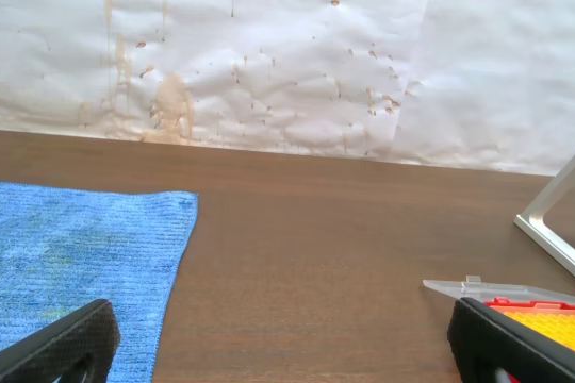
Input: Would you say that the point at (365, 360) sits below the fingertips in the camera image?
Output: yes
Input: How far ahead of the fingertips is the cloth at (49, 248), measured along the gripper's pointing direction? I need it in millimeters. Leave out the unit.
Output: 196
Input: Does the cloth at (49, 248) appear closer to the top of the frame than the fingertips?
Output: yes
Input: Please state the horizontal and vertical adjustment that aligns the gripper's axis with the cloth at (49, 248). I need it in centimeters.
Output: 23.9 to the left; 12.9 down
